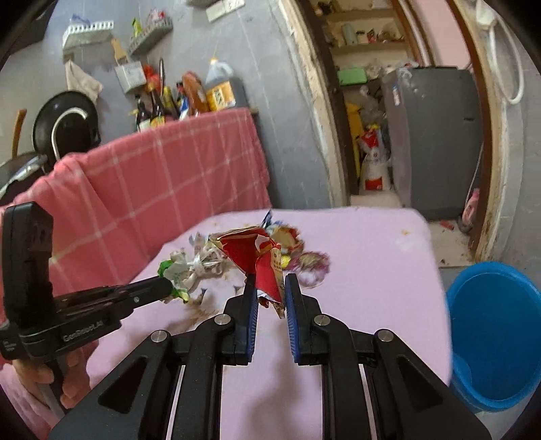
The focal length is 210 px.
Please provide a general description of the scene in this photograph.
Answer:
The photograph shows an indoor room with a table covered in a pale pink surface, on which several crumpled, colourful items are gathered. Black equipment occupies the foreground, with a person's hand visible at the lower left. Behind the table are a red cloth, bottles and wall-mounted racks, and a doorway leading to an area with shelves and a large grey appliance.
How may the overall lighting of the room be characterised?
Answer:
Bright and fairly even.
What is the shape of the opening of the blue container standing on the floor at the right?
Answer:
The opening of the container is round.
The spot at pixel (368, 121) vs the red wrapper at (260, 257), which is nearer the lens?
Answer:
the red wrapper at (260, 257)
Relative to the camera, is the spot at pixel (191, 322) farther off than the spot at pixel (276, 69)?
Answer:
no
